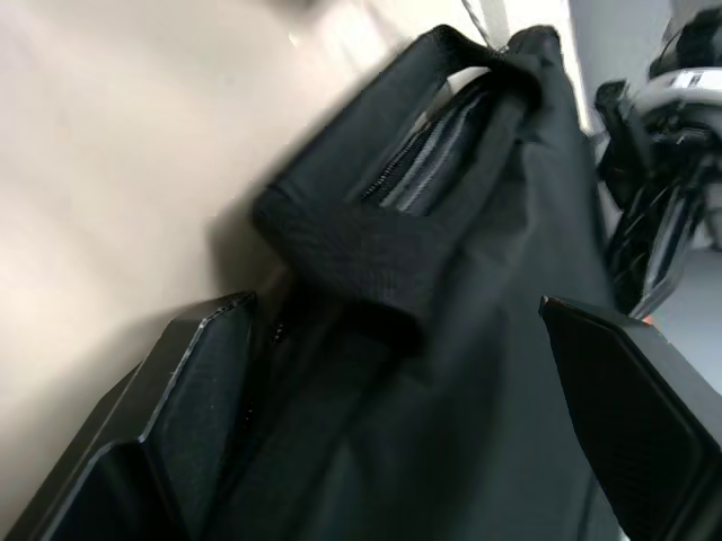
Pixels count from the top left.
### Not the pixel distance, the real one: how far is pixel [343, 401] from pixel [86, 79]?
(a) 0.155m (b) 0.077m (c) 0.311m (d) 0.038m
b

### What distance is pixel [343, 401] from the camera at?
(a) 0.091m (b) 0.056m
a

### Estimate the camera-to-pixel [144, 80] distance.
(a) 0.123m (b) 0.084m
b

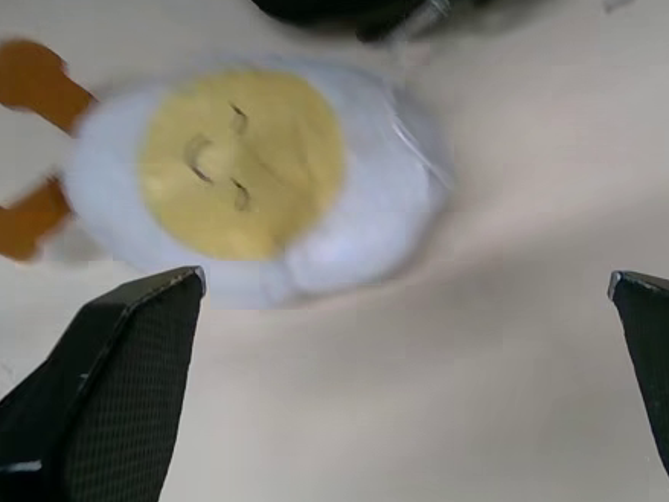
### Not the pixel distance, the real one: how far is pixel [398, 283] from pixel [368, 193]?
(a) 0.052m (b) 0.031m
b

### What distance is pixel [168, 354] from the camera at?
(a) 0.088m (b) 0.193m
a

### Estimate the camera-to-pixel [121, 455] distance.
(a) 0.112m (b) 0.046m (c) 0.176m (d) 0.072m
d

